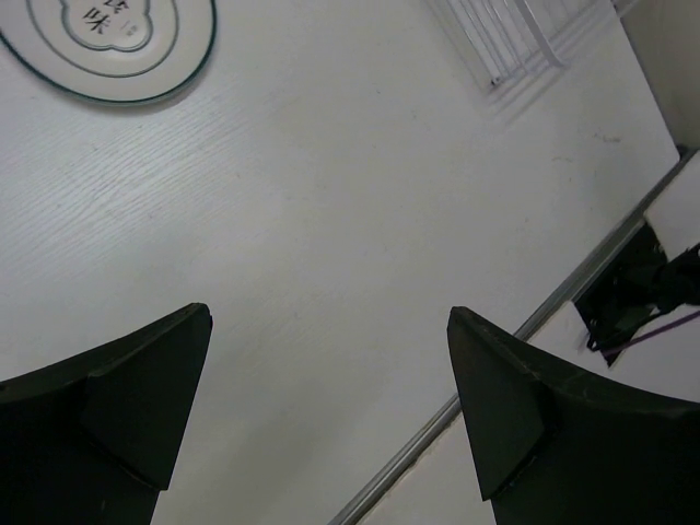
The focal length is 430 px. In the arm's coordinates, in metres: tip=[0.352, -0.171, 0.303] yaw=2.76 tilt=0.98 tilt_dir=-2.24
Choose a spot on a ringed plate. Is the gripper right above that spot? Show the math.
Ringed plate: pixel (109, 44)
Where the gripper would land: (220, 293)
Gap right in the picture ≈ -0.101 m
Gap up in the picture ≈ 0.223 m
Picture right, in the arm's axes = (cos(yaw), sin(yaw)) = (cos(2.76), sin(2.76)) = (-0.928, 0.372)
Picture up, in the arm's axes = (-sin(yaw), cos(yaw)) = (-0.372, -0.928)
Move = gap right * picture right + gap up * picture up = -0.101 * (-0.928, 0.372) + 0.223 * (-0.372, -0.928) = (0.011, -0.245) m
Goal = tip + move = (0.352, -0.171) + (0.011, -0.245) = (0.363, -0.416) m
Length of the move = sqrt(0.011^2 + (-0.245)^2) = 0.245 m
Lined up (within 0.02 m)? 0.245 >= 0.02, so no
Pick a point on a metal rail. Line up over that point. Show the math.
Metal rail: pixel (440, 423)
Where the gripper would land: (220, 293)
Gap right in the picture ≈ 0.257 m
Gap up in the picture ≈ -0.157 m
Picture right, in the arm's axes = (cos(yaw), sin(yaw)) = (cos(2.76), sin(2.76)) = (-0.928, 0.372)
Picture up, in the arm's axes = (-sin(yaw), cos(yaw)) = (-0.372, -0.928)
Move = gap right * picture right + gap up * picture up = 0.257 * (-0.928, 0.372) + (-0.157) * (-0.372, -0.928) = (-0.180, 0.241) m
Goal = tip + move = (0.352, -0.171) + (-0.180, 0.241) = (0.172, 0.070) m
Length of the move = sqrt((-0.180)^2 + 0.241^2) = 0.301 m
Lined up before the move (within 0.02 m)? 0.301 >= 0.02, so no
